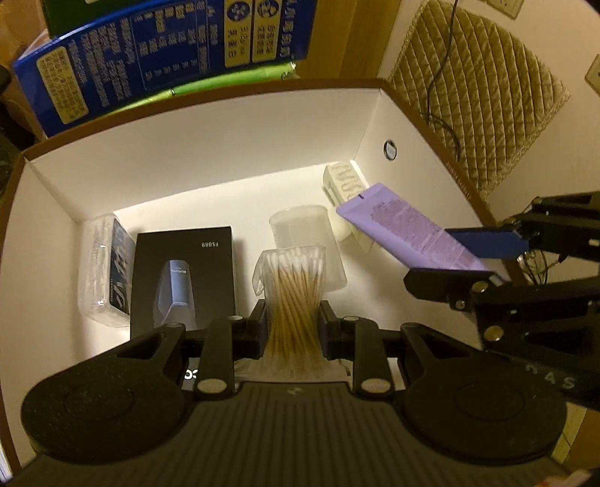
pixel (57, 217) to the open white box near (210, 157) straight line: 16.8 cm
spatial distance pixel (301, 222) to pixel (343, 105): 11.8 cm
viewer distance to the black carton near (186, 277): 18.7 cm
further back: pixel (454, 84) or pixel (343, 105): pixel (454, 84)
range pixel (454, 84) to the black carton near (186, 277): 71.3 cm
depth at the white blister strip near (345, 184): 24.6 cm
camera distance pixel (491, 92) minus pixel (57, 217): 26.8 cm
